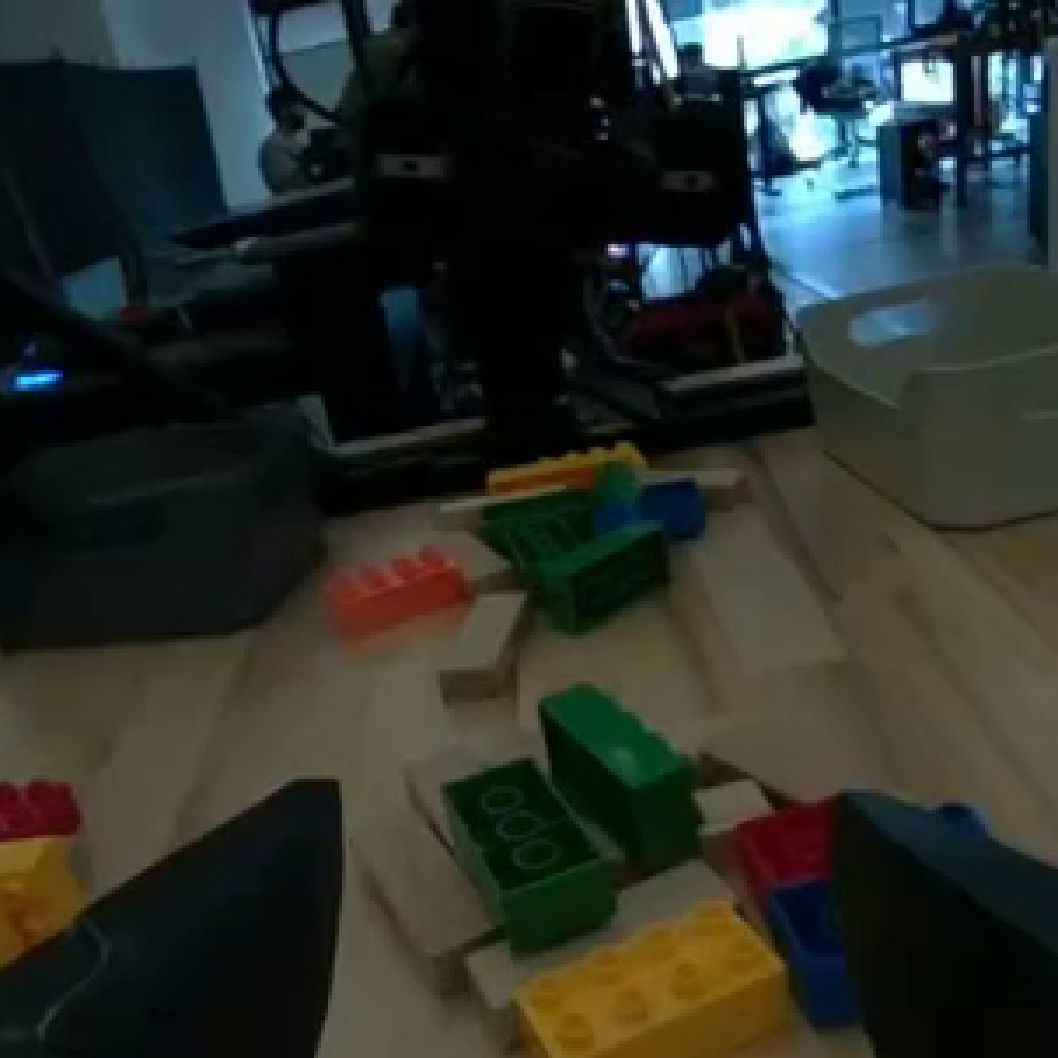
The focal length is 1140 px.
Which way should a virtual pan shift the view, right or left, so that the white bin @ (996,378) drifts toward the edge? left
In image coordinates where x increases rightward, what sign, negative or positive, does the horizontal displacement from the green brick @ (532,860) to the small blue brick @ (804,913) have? positive
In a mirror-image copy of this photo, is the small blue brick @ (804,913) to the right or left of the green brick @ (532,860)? left
